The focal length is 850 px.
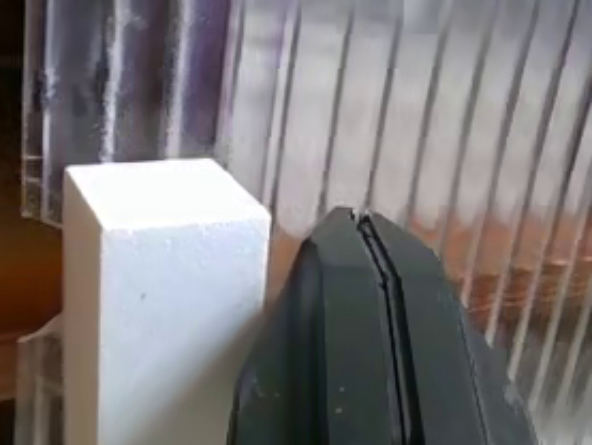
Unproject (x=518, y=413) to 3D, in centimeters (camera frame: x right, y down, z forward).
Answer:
(2.0, 1.7, 7.6)

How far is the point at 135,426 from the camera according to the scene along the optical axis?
0.277 ft

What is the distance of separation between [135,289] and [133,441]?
0.015 metres

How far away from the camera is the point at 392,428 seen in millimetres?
72

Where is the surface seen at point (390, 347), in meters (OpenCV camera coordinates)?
(0.009, 0.012, 0.081)

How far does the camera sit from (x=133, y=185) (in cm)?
9.6

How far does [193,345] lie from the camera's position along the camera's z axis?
85 millimetres

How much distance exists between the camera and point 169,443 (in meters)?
0.086

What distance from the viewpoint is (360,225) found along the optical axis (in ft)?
0.346

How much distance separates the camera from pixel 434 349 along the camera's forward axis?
0.262 feet

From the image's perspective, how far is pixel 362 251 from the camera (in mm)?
97

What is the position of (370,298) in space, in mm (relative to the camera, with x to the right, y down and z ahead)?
(8, 8, 87)

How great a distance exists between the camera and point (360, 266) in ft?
0.305
